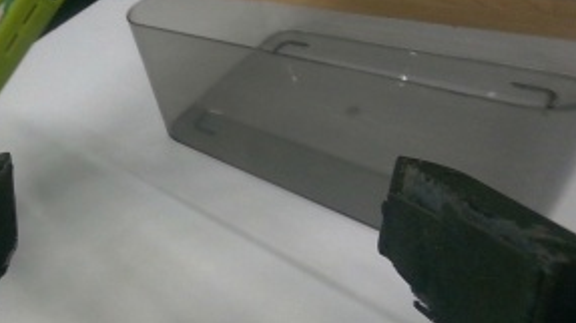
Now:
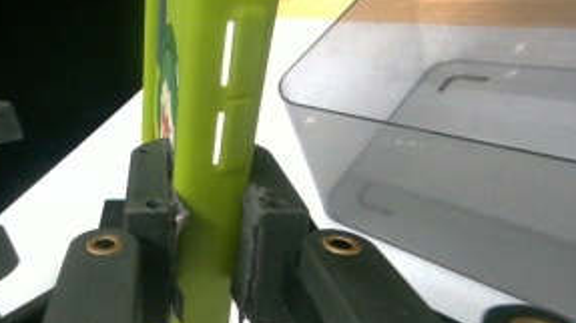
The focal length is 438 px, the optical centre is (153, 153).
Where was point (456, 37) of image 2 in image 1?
[294, 13]
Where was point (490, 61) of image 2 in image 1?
[315, 34]
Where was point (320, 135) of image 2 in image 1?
[155, 55]
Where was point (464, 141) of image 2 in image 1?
[233, 47]
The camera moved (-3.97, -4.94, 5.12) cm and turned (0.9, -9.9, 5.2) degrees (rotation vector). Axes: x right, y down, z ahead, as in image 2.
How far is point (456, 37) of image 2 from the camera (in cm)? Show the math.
In image 1: (294, 13)
Lens distortion: small
Without the rotation = (294, 13) rotated by (-0.9, 9.9, -5.2) degrees = (368, -6)
Disparity in x = 368 − 456 = -88 px
Pixels from centre = 368 − 153 = 215 px
Depth = (focal length × move right − pixels from centre × move ahead) / disparity = (438 × (-3.97) − 215 × 5.12) / (-88) = (-1738.86 − 1100.8) / (-88) = -2839.66 / (-88) = 32.3 cm
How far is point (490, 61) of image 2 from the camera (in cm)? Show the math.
In image 1: (315, 34)
Lens distortion: small
Without the rotation = (315, 34) rotated by (-0.9, 9.9, -5.2) degrees = (394, 13)
Disparity in x = 394 − 490 = -96 px
Pixels from centre = 394 − 153 = 241 px
Depth = (focal length × move right − pixels from centre × move ahead) / disparity = (438 × (-3.97) − 241 × 5.12) / (-96) = (-1738.86 − 1233.92) / (-96) = -2972.78 / (-96) = 31.0 cm
